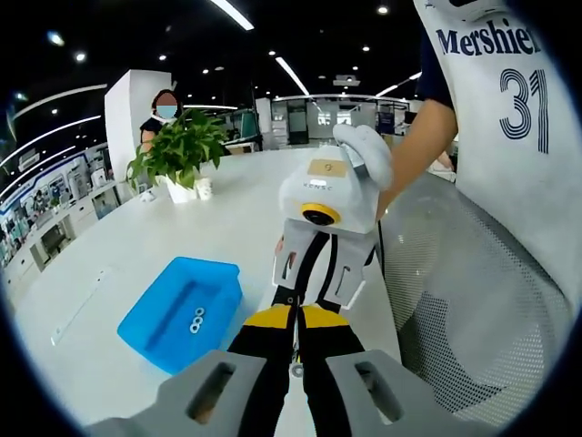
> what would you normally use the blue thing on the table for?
holding small items
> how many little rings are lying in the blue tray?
three rings
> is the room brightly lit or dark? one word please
bright
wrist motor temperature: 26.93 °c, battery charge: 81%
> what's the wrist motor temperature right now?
the wrist motor is at 26.93 °c.
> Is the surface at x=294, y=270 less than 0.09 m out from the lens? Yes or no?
No.
